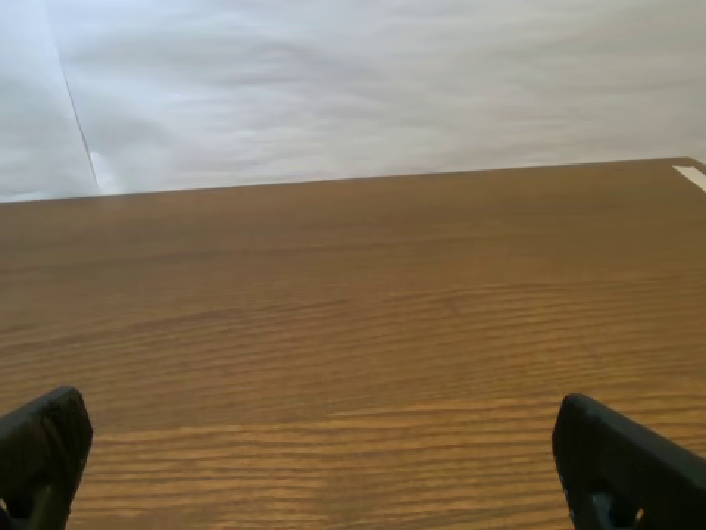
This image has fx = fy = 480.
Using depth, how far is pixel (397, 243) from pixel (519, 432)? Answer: 241 mm
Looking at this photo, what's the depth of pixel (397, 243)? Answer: 504 mm
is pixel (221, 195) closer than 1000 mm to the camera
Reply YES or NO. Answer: YES
